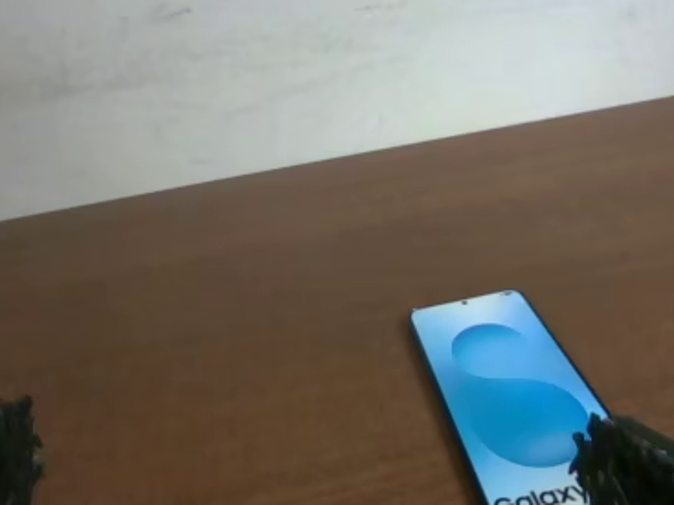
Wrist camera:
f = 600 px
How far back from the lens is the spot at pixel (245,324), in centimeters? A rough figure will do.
Maybe 41 centimeters.
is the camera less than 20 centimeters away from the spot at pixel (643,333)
No
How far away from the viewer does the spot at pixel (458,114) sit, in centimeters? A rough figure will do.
Estimated at 63 centimeters.
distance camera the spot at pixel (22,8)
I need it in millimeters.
Roughly 515 millimeters.
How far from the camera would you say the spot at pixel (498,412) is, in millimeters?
Depth: 310 millimeters.
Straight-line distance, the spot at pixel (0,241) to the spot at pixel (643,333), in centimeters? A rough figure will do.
Approximately 55 centimeters.
